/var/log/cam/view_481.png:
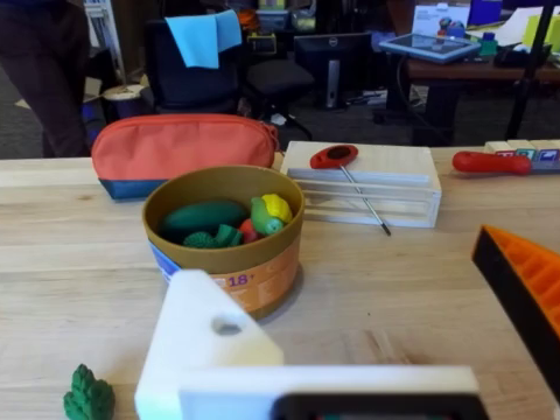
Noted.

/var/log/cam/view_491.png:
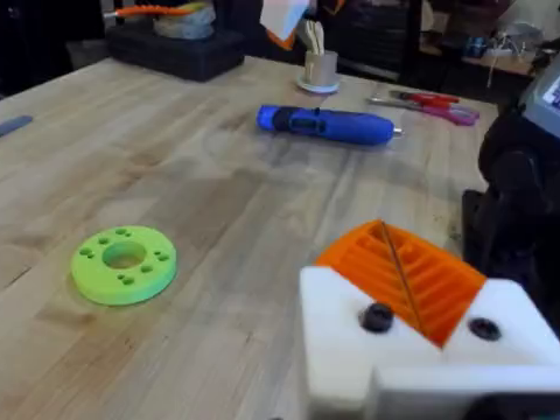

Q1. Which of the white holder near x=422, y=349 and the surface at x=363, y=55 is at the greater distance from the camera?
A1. the surface at x=363, y=55

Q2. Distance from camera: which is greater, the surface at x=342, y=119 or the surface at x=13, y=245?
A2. the surface at x=342, y=119

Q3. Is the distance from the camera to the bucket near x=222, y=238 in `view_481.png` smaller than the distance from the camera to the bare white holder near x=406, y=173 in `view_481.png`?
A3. yes

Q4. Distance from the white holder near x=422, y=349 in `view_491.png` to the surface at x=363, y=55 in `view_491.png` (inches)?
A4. 72.7 inches

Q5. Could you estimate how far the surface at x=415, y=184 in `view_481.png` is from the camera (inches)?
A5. 19.5 inches

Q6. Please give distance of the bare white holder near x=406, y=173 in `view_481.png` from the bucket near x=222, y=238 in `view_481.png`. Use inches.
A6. 9.9 inches

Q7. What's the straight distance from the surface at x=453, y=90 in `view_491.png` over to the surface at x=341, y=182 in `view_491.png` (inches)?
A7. 60.6 inches

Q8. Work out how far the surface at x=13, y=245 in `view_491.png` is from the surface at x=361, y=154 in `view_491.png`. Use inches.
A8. 17.8 inches

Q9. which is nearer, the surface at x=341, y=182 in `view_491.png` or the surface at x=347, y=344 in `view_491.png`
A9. the surface at x=347, y=344 in `view_491.png`

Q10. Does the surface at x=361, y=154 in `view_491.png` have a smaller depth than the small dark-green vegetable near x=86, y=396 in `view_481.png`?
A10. no

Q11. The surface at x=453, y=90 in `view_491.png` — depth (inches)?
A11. 73.0 inches

